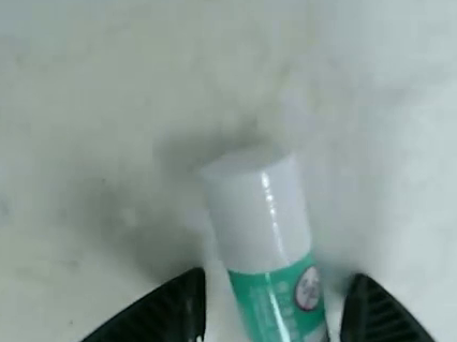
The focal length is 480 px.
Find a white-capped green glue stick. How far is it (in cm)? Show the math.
Pixel: (266, 242)
Edge pixels: (242, 318), (324, 300)
Apparent span = √((324 - 242)² + (318 - 300)²) = 84 px
Actual span ≈ 2.0 cm
Depth = focal length × actual span / apparent span = 480 × 2.0 / 84 = 11.4 cm
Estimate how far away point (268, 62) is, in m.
0.113
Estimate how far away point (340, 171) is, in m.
0.123
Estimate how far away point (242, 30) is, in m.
0.109
